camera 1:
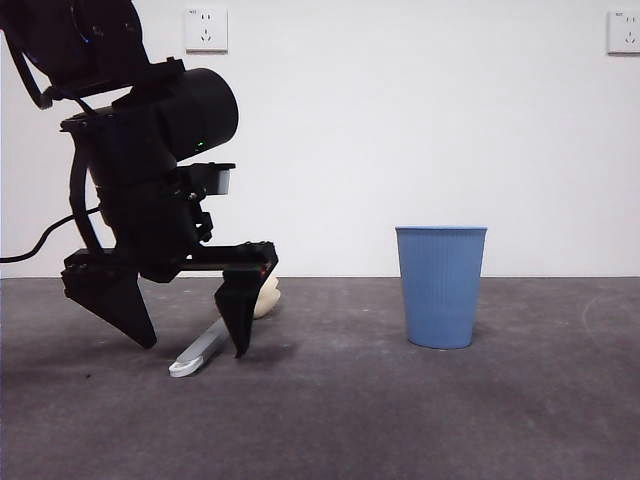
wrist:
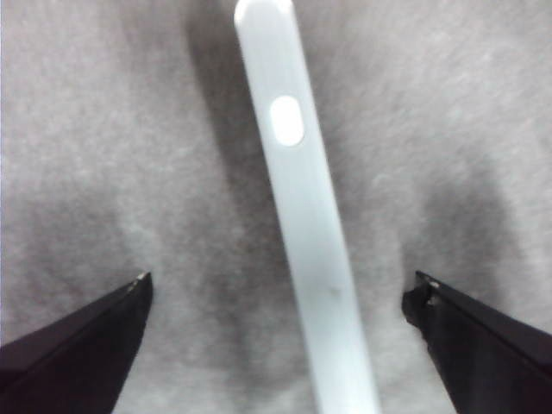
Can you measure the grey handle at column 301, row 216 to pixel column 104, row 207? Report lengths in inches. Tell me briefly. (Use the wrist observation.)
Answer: That's roughly 2.8 inches.
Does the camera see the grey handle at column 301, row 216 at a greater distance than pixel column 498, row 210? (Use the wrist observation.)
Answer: no
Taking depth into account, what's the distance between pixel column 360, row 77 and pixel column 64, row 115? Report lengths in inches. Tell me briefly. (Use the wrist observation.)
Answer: I get 4.3 inches.
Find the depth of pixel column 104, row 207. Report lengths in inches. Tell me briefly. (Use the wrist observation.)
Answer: 5.5 inches.
